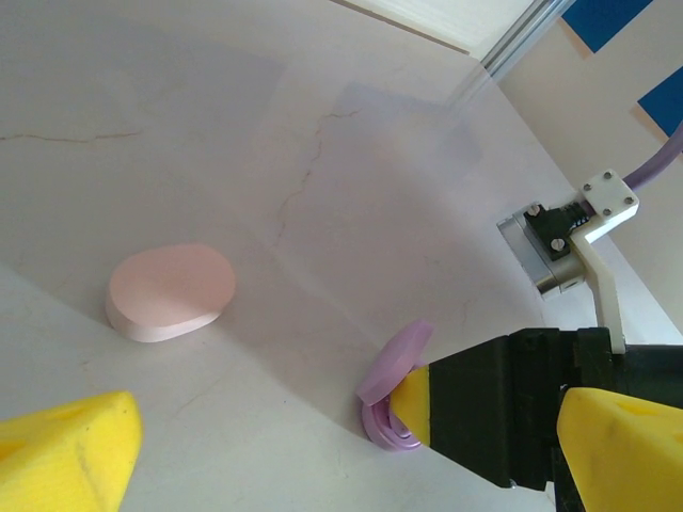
Projected onto the approach axis, the distance from the fingertips to the purple case at (393, 368) comes to 0.095 m.
To line the gripper up with the purple case at (393, 368), it needs to move 0.023 m right.
